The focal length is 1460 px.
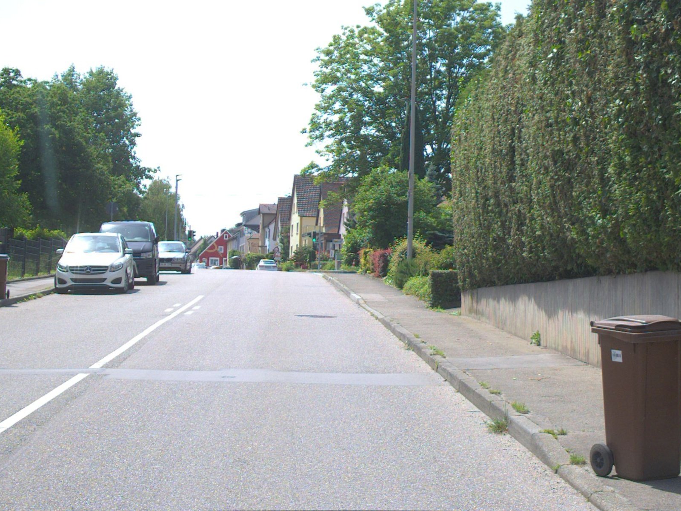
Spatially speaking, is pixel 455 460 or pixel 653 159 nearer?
pixel 455 460

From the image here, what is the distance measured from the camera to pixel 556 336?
59.5 feet

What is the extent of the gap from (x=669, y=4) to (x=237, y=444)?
4.53 m

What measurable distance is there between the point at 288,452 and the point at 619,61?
4470 millimetres

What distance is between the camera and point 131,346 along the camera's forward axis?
19.2 m

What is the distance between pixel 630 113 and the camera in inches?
471

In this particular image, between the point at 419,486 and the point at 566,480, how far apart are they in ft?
3.30

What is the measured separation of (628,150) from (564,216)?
3917mm

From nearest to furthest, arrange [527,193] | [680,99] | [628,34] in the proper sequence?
[680,99]
[628,34]
[527,193]

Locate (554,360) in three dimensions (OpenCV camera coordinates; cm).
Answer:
(236, 115, 1615)

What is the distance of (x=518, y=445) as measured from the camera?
35.6 feet

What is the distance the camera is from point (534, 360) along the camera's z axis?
16.4 m

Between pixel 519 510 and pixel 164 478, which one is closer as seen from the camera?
pixel 519 510

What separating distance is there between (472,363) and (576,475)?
6885 mm

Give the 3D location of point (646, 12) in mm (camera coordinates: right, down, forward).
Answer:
(2354, -1850, 11238)

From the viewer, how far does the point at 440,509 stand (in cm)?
824

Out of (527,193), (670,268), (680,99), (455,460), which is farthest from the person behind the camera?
(527,193)

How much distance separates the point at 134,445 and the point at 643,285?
5.56 meters

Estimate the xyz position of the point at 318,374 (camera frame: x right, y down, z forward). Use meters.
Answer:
(-0.24, 1.31, 16.21)

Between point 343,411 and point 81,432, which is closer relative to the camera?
point 81,432

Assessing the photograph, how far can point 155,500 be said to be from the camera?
27.2 feet

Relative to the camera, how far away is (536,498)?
8.63 m

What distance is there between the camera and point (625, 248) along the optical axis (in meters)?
13.4
